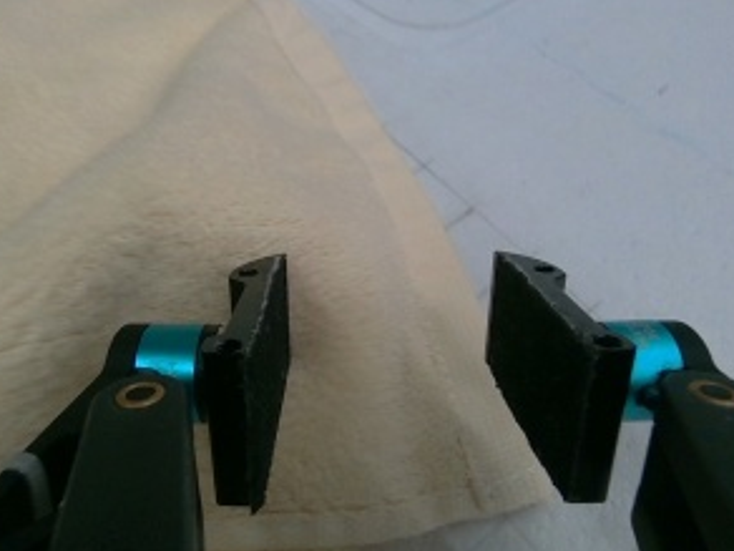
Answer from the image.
Q1. Figure out whether pixel (252, 124) or pixel (106, 16) is nearer the camera.
A1. pixel (252, 124)

Q2. Quick sanity check: pixel (662, 66) more than 20cm out from the camera? Write 1 for yes and 0 for no.
A2. 0

Q3. Find the depth of pixel (521, 288). Measure in centimetres. Roughly is fine.
A3. 9

